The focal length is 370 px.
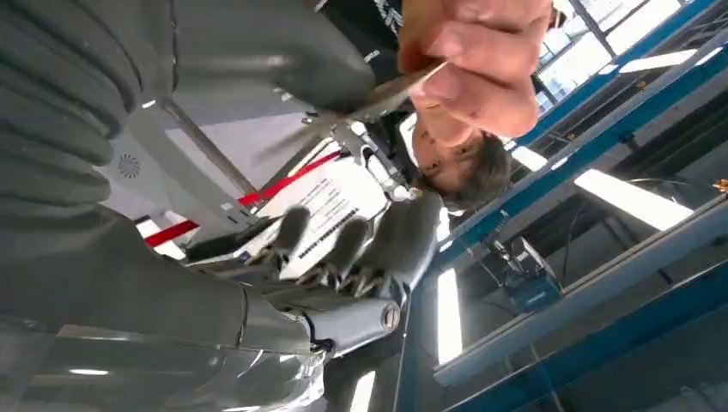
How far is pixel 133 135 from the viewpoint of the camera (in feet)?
4.870
